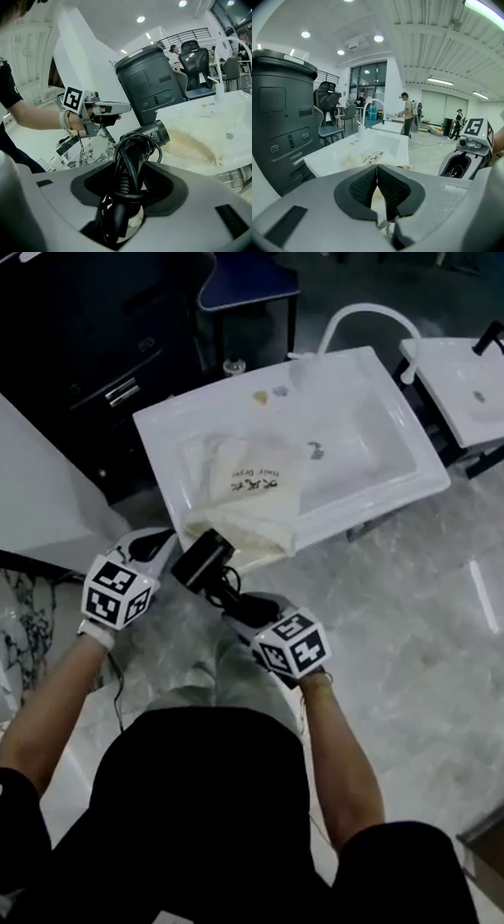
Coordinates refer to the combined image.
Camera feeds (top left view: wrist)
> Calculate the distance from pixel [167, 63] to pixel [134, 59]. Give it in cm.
29.5 centimeters
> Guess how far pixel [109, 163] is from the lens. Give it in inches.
3.9 inches
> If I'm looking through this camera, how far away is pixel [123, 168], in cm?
10.1 centimeters
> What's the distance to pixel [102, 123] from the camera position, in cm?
25.7 centimeters
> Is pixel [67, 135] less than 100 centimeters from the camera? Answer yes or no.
no
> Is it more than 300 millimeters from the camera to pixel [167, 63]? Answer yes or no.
yes
